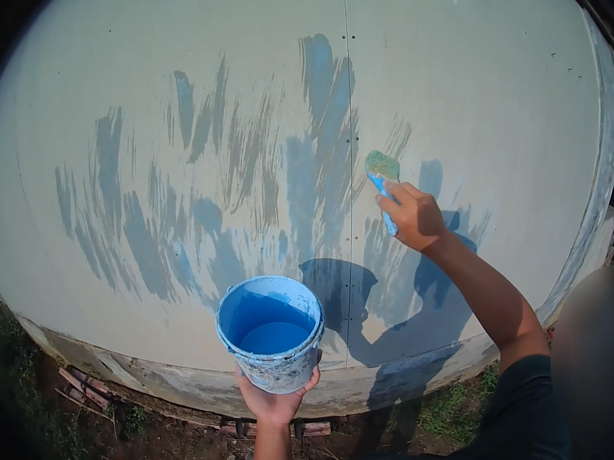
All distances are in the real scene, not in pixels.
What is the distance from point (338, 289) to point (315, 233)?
181 mm

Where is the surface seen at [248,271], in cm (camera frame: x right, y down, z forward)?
(-14.3, 10.0, 55.9)

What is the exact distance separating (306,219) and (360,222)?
118mm

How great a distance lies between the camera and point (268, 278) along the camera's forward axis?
1.254 ft

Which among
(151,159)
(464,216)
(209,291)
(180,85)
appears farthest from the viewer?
(209,291)

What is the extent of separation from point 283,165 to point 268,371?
359 millimetres

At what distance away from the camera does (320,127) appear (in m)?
0.412

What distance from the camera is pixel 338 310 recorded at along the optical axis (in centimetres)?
63.5

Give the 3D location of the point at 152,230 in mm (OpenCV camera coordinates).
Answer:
(-385, -2, 496)

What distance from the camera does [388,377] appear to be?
865mm

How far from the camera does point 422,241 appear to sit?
0.336 metres

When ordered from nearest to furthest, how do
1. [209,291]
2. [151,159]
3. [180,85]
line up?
1. [180,85]
2. [151,159]
3. [209,291]

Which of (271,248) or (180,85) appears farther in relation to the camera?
(271,248)

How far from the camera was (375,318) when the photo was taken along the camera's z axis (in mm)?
661

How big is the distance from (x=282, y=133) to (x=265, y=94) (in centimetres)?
8.4

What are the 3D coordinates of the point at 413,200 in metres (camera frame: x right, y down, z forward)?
(0.154, -0.044, 0.315)

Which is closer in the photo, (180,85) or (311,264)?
(180,85)

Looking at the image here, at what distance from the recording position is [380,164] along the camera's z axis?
1.418 feet

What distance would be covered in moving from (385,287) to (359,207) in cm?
25.3

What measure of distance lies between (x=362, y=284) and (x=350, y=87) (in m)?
0.468

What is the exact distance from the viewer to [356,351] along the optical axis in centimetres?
74.9

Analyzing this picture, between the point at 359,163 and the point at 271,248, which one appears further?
the point at 271,248

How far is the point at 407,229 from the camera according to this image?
0.323 m
